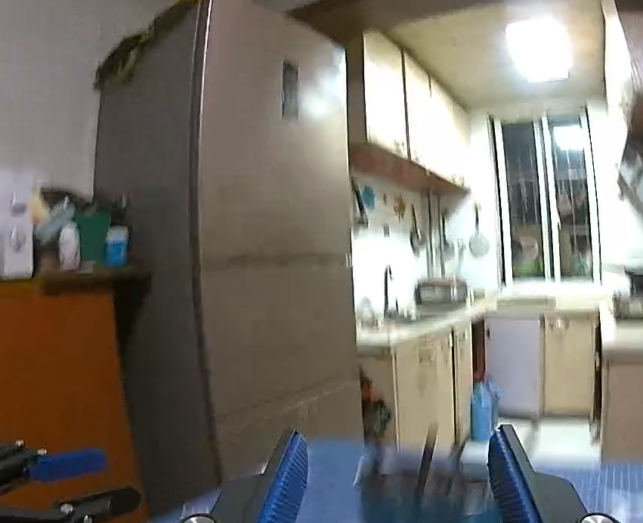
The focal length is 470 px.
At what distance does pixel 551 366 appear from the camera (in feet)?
8.753

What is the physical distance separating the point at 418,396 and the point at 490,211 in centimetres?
192.7

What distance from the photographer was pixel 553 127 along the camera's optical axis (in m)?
3.178

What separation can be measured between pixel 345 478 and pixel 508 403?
2.511 m

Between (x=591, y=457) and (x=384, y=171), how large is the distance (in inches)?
79.93

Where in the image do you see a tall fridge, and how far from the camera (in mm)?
(224, 254), 1020 mm

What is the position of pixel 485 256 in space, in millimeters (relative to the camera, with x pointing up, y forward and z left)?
(51, 3376, -1231)

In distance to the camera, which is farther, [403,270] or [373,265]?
[403,270]

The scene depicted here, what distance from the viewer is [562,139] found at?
3.146 metres

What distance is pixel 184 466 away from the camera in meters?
1.043

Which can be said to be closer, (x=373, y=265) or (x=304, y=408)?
(x=304, y=408)

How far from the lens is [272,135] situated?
1149 millimetres

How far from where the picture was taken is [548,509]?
0.237 feet

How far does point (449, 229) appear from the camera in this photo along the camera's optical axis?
3.506 m

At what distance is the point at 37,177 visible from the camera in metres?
1.139

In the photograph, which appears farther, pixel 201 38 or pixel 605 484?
pixel 201 38

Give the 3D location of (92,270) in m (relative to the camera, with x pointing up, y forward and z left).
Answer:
(-0.006, 0.972, 0.523)

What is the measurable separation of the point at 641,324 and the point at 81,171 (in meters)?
2.218
